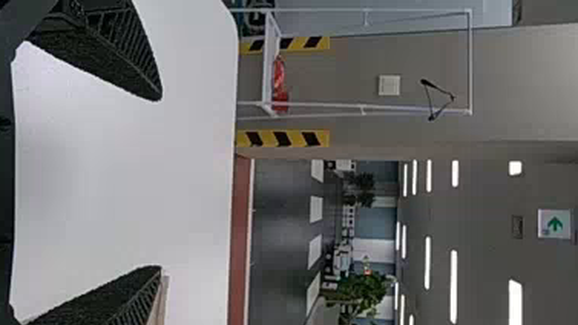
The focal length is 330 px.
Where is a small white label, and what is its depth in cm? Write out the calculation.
Pixel: (555, 218)
Edge pixels: (555, 210), (555, 238)
Apparent size = 238 − 210 = 28 px
True size ≈ 21.9 cm
Distance from the camera = focal length × true size ÷ apparent size = 330 × 21.9 ÷ 28 = 258.1 cm
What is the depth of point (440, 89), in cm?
185.4
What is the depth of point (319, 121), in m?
2.131
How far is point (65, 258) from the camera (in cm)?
24.8
